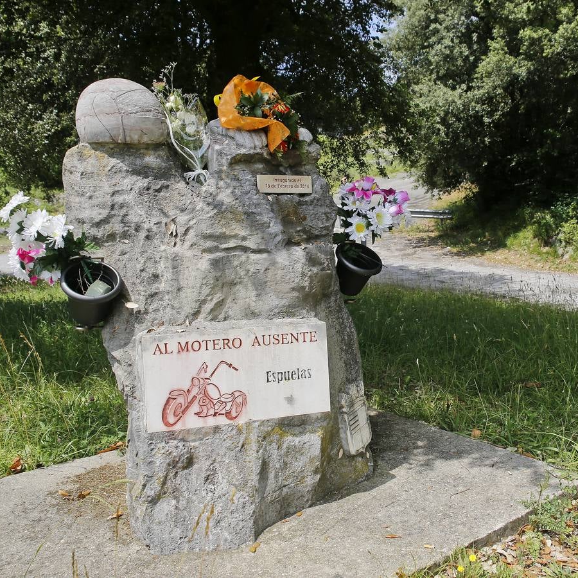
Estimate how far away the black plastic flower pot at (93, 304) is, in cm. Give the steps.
Edge pixels: (89, 257), (89, 327)
Physical span ~ 31.5 cm
Span in the image = 327 - 257 = 70 px
Focal length ~ 590 px
Depth = focal length * physical span / span in the image = 590 * 31.5 / 70 = 265.5 cm
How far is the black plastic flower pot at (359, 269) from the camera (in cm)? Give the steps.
Edge pixels: (353, 242), (353, 296)
Physical span ~ 30.3 cm
Span in the image = 296 - 242 = 54 px
Depth = focal length * physical span / span in the image = 590 * 30.3 / 54 = 331.1 cm
